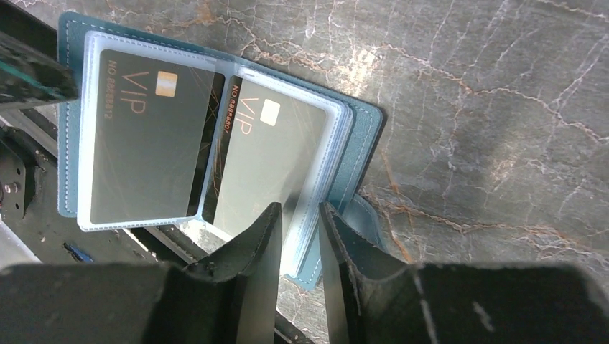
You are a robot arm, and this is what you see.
<question>How much is the distance from the black credit card at [159, 96] to the card holder at [77, 24]? No need to be exact.</question>
<answer>0.04 m</answer>
<question>wondering how long the black credit card at [159, 96] is
No need to be exact.</question>
<answer>0.08 m</answer>
<question>How wide is the black credit card at [159, 96], so I know how far to open the claw? No need to be exact.</question>
<answer>0.05 m</answer>
<question>Tell me the distance from the viewpoint to the card holder at [77, 24]. No need to be exact.</question>
<answer>0.12 m</answer>
<question>Guess how far the black credit card at [159, 96] is from the lens. No need to be exact.</question>
<answer>0.14 m</answer>
